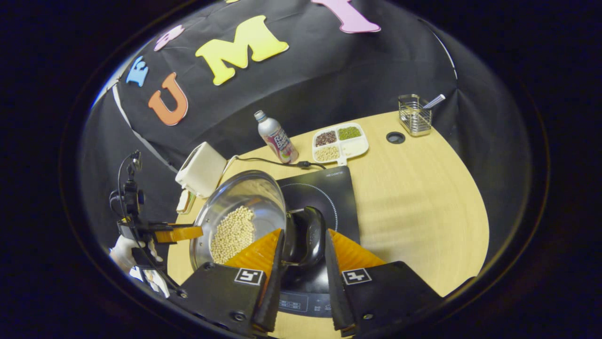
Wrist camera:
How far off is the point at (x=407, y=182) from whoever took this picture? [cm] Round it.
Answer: 26
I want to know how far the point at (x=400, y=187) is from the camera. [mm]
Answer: 259
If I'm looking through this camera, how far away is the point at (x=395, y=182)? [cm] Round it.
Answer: 27
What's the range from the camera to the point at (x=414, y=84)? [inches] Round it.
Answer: 15
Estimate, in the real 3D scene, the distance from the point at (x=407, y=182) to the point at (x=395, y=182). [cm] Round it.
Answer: 3
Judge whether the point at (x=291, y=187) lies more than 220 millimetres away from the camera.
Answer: Yes.
